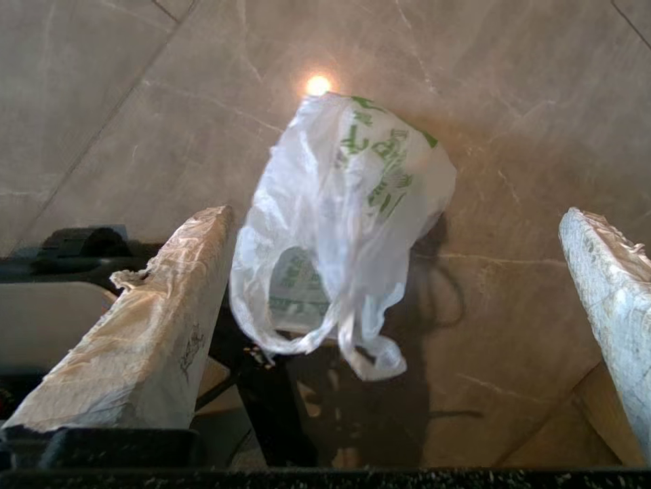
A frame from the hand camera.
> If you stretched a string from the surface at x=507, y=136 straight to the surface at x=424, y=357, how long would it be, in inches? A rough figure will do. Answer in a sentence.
The surface at x=507, y=136 and the surface at x=424, y=357 sit about 14 inches from each other.
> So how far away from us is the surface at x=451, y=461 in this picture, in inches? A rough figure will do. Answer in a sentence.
The camera sees the surface at x=451, y=461 at a depth of 29 inches.
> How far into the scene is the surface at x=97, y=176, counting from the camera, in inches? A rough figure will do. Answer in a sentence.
Measured from the camera, the surface at x=97, y=176 is 25 inches away.
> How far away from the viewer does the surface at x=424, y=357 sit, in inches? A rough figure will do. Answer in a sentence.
The camera is separated from the surface at x=424, y=357 by 27 inches.
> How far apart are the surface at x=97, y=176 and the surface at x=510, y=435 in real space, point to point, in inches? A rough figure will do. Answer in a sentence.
In the real scene, the surface at x=97, y=176 and the surface at x=510, y=435 are separated by 30 inches, point to point.
